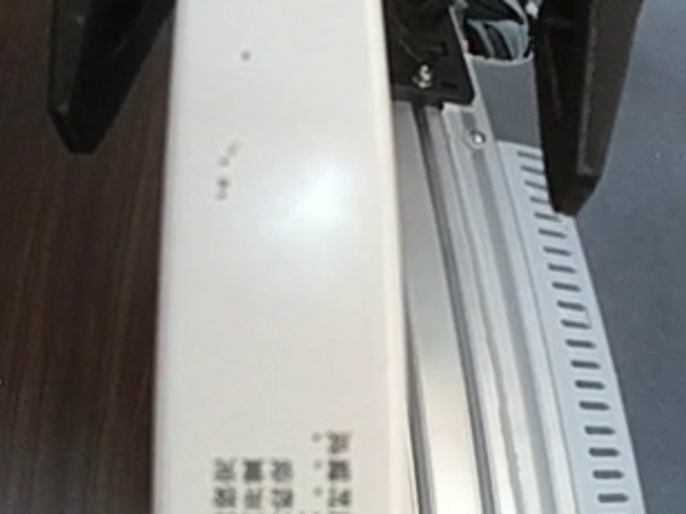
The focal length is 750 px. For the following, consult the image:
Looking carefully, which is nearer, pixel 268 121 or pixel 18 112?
pixel 268 121

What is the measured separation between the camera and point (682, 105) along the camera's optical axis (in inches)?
20.66

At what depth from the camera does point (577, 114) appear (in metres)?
0.119

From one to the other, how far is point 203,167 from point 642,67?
52.8 cm

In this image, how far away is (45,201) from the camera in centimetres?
31.5

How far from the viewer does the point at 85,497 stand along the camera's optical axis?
250 millimetres

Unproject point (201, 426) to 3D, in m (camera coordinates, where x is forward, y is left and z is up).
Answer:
(0.079, 0.015, -0.018)

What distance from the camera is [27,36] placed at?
1.207ft

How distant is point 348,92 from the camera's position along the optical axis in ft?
0.305

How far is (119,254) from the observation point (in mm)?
311

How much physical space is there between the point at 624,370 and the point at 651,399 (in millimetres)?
21

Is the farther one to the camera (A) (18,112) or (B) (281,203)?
(A) (18,112)

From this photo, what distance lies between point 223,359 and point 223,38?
0.042m

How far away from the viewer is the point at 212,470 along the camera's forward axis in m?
0.077

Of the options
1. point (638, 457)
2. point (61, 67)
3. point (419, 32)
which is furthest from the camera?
point (419, 32)

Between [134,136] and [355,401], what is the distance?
29.7 cm

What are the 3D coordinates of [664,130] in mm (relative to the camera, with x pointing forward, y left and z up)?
(496, -229, 90)

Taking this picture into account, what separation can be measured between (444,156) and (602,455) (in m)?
0.178

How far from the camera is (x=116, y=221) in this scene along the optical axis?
1.051ft

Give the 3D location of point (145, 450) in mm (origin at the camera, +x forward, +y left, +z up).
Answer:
(268, 74, -73)

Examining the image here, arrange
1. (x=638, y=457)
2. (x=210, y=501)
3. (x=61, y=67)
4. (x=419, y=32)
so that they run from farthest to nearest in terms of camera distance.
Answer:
(x=419, y=32)
(x=638, y=457)
(x=61, y=67)
(x=210, y=501)

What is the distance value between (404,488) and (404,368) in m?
0.013

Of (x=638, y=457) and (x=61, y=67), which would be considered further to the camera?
(x=638, y=457)
